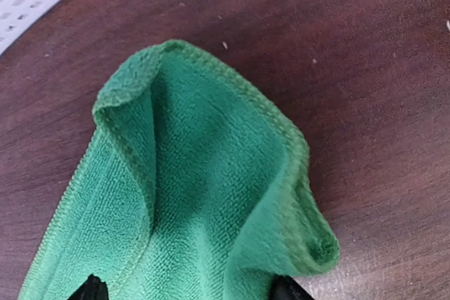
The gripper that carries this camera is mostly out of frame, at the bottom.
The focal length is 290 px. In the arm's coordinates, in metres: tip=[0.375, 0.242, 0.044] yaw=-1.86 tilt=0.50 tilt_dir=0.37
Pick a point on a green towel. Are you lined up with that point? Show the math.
Green towel: at (186, 207)
Where the gripper would land: (204, 267)
Error right in the picture ≈ -0.009 m
Error up in the picture ≈ 0.026 m
Picture right, in the arm's axes = (cos(yaw), sin(yaw)) = (cos(-1.86), sin(-1.86)) = (-0.285, -0.958)
Picture up, in the arm's axes = (-sin(yaw), cos(yaw)) = (0.958, -0.285)
Move = error right * picture right + error up * picture up = -0.009 * (-0.285, -0.958) + 0.026 * (0.958, -0.285) = (0.027, 0.001) m
Target = tip + move = (0.375, 0.242) + (0.027, 0.001) = (0.402, 0.243) m
Distance to move = sqrt(0.027^2 + 0.001^2) = 0.027 m
Lined up (within 0.02 m)? 0.027 >= 0.02, so no
